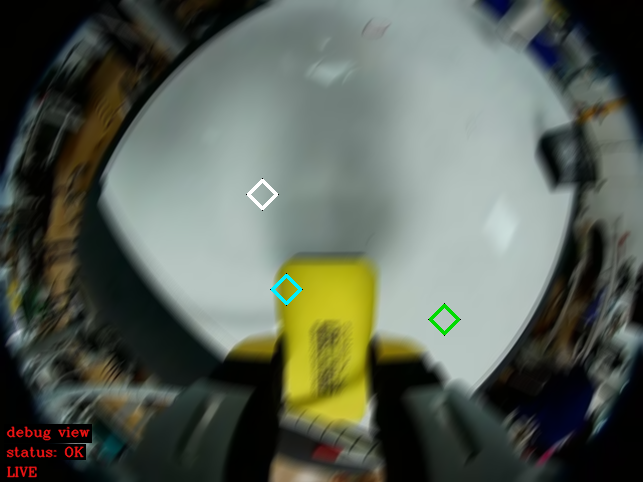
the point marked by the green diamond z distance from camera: 181 mm
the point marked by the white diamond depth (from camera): 163 mm
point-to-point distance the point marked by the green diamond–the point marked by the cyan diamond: 170 mm
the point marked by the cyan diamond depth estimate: 98 mm
